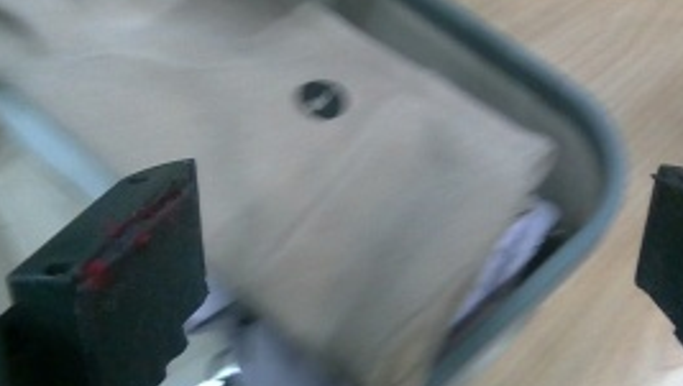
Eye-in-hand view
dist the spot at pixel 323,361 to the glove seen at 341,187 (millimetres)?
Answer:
About 46 millimetres apart.
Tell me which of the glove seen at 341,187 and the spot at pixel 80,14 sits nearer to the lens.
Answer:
The glove seen at 341,187, I think.
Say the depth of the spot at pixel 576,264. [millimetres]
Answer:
Maybe 142 millimetres.
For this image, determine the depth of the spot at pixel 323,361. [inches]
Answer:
Its depth is about 5.5 inches.
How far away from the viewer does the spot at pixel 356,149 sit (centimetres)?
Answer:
Looks like 15.7 centimetres.
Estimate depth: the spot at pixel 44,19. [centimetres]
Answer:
Somewhere near 20.0 centimetres.
